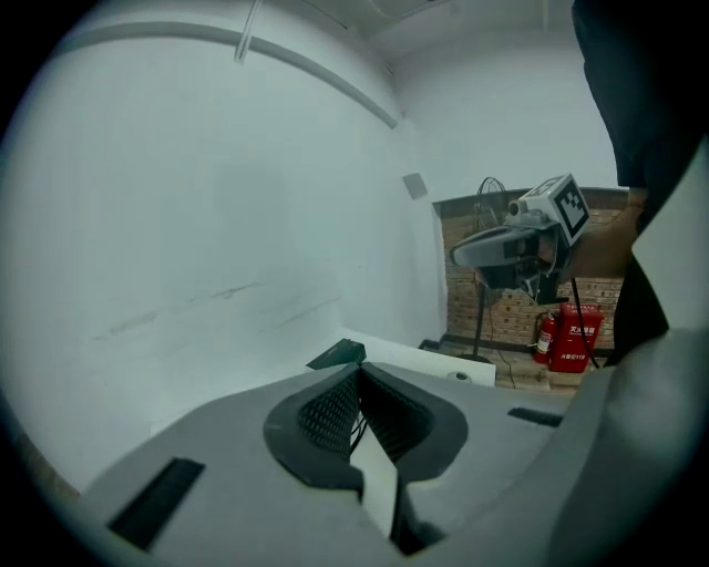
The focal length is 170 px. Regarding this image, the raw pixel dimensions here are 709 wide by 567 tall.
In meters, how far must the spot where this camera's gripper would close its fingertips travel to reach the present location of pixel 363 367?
0.008

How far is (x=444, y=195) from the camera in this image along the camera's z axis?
1189mm

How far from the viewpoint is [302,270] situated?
0.603m

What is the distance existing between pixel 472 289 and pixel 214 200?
181.3 cm

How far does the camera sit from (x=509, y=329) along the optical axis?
119.6cm

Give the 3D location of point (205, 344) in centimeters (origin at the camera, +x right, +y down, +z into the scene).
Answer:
(-42.1, 17.9, 35.8)

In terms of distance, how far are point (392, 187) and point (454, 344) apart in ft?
5.408

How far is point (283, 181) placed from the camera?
51.9cm

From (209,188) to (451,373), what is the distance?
0.839 m

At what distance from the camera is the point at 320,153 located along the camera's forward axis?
0.630 meters

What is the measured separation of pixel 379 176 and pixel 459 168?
0.711 metres

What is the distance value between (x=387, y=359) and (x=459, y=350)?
1.485m

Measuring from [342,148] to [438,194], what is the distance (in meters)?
0.895

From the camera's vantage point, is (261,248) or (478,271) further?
(261,248)

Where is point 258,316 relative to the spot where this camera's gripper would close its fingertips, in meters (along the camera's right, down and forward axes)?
(-0.316, 0.057, 0.372)

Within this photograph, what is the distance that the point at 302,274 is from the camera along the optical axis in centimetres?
60.3

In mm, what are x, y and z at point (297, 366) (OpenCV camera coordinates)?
(-223, 323, 578)

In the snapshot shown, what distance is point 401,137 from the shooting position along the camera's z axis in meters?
1.168

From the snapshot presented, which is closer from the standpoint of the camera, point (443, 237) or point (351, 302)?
point (351, 302)

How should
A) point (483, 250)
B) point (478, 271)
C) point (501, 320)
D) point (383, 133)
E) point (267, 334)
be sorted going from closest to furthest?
point (483, 250) → point (478, 271) → point (267, 334) → point (383, 133) → point (501, 320)

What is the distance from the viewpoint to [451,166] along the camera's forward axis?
108.6cm

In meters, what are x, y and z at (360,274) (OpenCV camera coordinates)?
(0.023, -0.037, 0.849)

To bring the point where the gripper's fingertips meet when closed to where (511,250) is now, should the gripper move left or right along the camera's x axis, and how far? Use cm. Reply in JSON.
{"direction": "right", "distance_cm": 17.3}

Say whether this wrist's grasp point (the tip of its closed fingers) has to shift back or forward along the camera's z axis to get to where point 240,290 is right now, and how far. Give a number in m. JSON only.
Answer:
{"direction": "forward", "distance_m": 0.331}

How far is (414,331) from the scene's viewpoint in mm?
1420

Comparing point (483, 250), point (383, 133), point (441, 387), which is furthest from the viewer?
point (383, 133)
